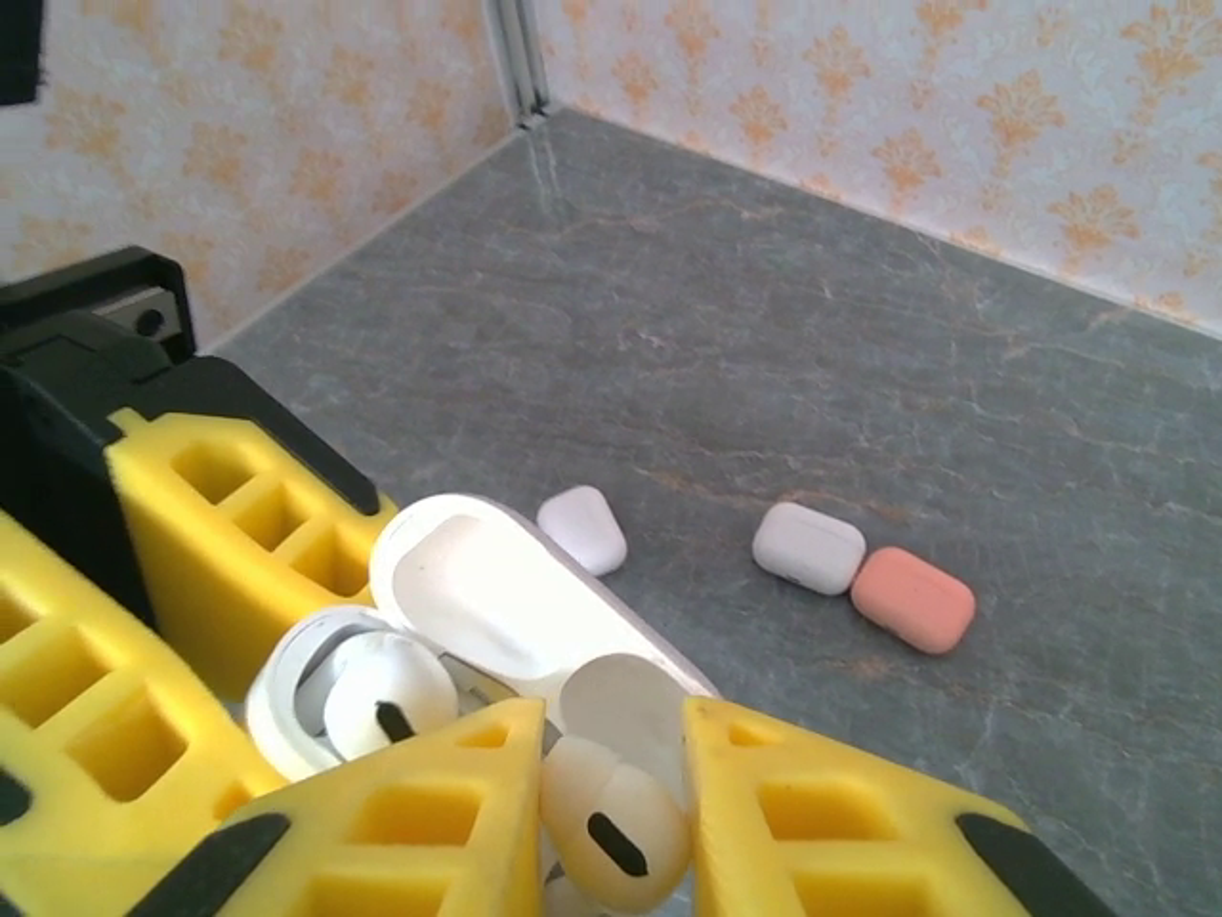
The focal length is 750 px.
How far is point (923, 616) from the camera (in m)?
0.39
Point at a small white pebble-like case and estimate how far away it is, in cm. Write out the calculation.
Position in the image: (812, 549)
Opposite edges: (758, 527), (857, 567)
Size in pixels = sqrt((857 - 758)**2 + (567 - 527)**2) = 107 px
True size ~ 5.9 cm
Depth = focal length * true size / size in pixels = 750 * 5.9 / 107 = 41.4 cm
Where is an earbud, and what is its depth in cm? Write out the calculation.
Position in the image: (617, 830)
Opposite edges: (573, 884), (643, 770)
Size in pixels = sqrt((643 - 573)**2 + (884 - 770)**2) = 134 px
True size ~ 1.4 cm
Depth = focal length * true size / size in pixels = 750 * 1.4 / 134 = 7.8 cm
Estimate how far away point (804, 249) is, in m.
0.60
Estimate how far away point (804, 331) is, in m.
0.55
